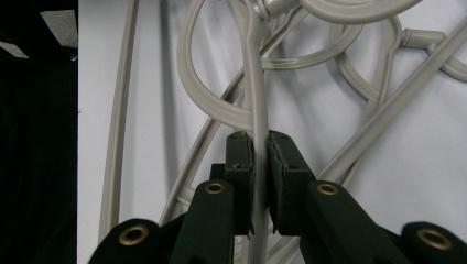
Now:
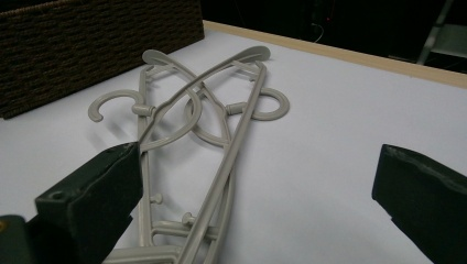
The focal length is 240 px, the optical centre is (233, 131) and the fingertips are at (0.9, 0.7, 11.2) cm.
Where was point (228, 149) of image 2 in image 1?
[375, 110]
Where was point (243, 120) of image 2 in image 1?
[425, 70]
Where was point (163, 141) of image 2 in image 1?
[289, 63]
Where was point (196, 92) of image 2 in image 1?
out of view
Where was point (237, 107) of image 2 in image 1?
[424, 39]
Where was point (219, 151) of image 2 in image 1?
[359, 103]
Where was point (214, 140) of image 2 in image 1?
[358, 84]
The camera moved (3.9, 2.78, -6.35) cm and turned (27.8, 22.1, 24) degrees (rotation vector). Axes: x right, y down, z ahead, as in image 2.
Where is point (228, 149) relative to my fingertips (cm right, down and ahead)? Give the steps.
Match in image 1: (375, 110)
Lens distortion: small
With the camera's turn undone = (375, 110) rotated by (-27.8, -22.1, -24) degrees = (277, 190)
Disparity in x = 277 − 228 = 49 px
Pixels from centre = 277 − 233 = 44 px
Depth = (focal length × move right − pixels from centre × move ahead) ÷ disparity = (240 × 3.9 − 44 × (-6.35)) ÷ 49 = (936 − (-279.4)) ÷ 49 = 1215.4 ÷ 49 = 24.8 cm
Right of the camera = (x − centre x) × depth ÷ focal length = (228 − 233) × 24.8 ÷ 240 = -0.5 cm
Down from the camera = (y − centre y) × depth ÷ focal length = (149 − 131) × 24.8 ÷ 240 = 1.9 cm
Offset = (right, down, depth) − fingertips = (-0.5, 1.9, 24.8) − (0.9, 0.7, 11.2) = (-1.4, 1.2, 13.6) cm
Between the fingers? no
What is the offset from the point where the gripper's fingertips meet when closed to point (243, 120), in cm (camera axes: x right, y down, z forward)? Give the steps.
Match in image 1: (425, 70)
Lens distortion: small
With the camera's turn undone = (425, 70) rotated by (-27.8, -22.1, -24) degrees = (290, 146)
Disparity in x = 290 − 243 = 47 px
Pixels from centre = 290 − 233 = 57 px
Depth = (focal length × move right − pixels from centre × move ahead) ÷ disparity = (240 × 3.9 − 57 × (-6.35)) ÷ 47 = (936 − (-361.95)) ÷ 47 = 1297.95 ÷ 47 = 27.6 cm
Right of the camera = (x − centre x) × depth ÷ focal length = (243 − 233) × 27.6 ÷ 240 = 1.1 cm
Down from the camera = (y − centre y) × depth ÷ focal length = (120 − 131) × 27.6 ÷ 240 = -1.3 cm
Offset = (right, down, depth) − fingertips = (1.1, -1.3, 27.6) − (0.9, 0.7, 11.2) = (0.2, -2.0, 16.4) cm
Between the fingers? no
